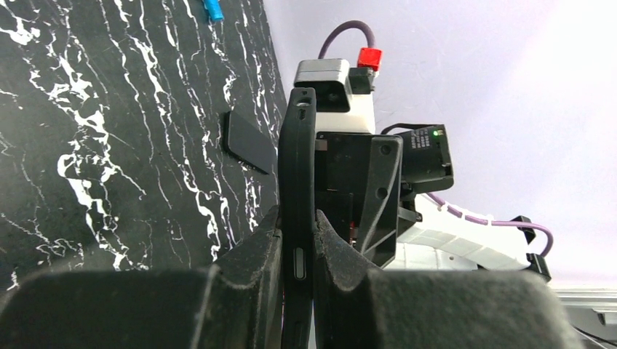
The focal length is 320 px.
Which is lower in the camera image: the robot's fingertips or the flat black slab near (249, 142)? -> the robot's fingertips
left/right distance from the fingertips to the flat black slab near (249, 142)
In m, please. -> 0.092 m to the left
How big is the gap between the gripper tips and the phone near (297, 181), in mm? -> around 39 mm
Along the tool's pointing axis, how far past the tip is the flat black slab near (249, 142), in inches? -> around 12.5 in
